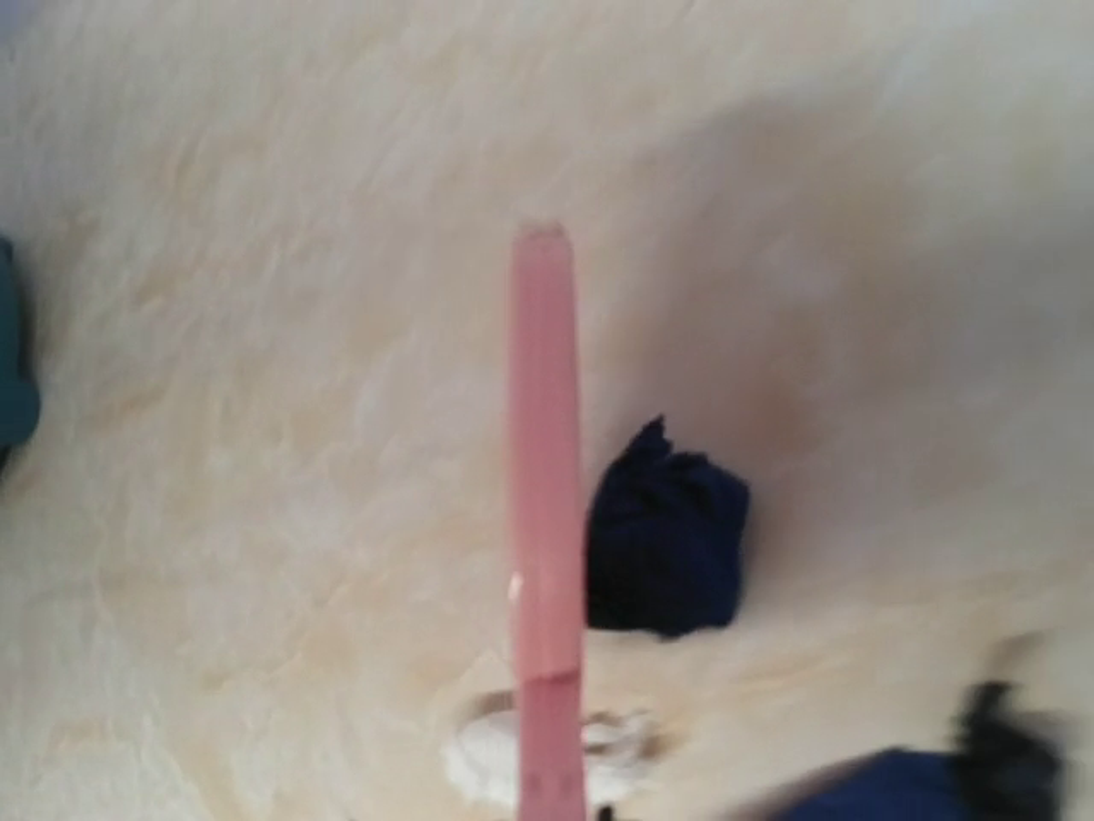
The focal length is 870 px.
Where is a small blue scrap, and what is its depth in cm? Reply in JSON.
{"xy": [670, 512], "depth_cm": 22.5}
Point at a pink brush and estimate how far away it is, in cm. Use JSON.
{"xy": [544, 462], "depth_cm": 10.7}
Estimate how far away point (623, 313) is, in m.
0.26
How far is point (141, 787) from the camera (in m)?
0.33
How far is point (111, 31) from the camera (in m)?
0.45
